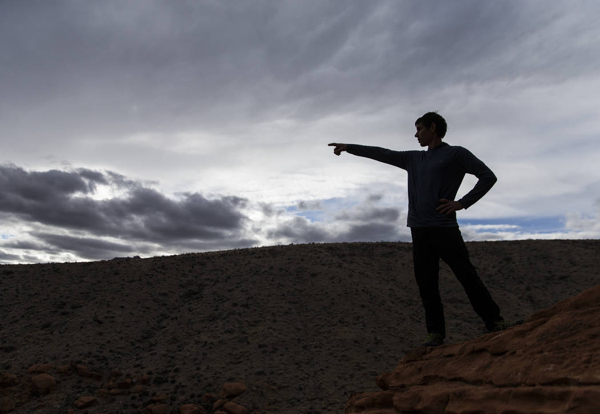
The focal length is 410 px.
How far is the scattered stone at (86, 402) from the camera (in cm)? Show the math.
Edge pixels: (74, 404), (96, 398)
Real size ≈ 33.9 cm
Size in the image = √((96 − 74)² + (404 − 398)²) = 23 px
Distance from the camera = focal length × real size ÷ size in the image = 410 × 33.9 ÷ 23 = 604.3 cm
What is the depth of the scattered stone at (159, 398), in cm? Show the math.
Edge pixels: (151, 397), (168, 398)
Real size ≈ 25.6 cm
Size in the image = √((168 − 151)² + (398 − 397)²) = 17 px
Distance from the camera = focal length × real size ÷ size in the image = 410 × 25.6 ÷ 17 = 617.4 cm
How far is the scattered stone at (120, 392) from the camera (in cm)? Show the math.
Edge pixels: (109, 392), (127, 392)
Real size ≈ 28.3 cm
Size in the image = 127 − 109 = 18 px
Distance from the camera = focal length × real size ÷ size in the image = 410 × 28.3 ÷ 18 = 644.6 cm
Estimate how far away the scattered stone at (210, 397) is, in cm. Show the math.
Edge pixels: (200, 398), (217, 398)
Real size ≈ 25.2 cm
Size in the image = 217 − 200 = 17 px
Distance from the camera = focal length × real size ÷ size in the image = 410 × 25.2 ÷ 17 = 607.8 cm
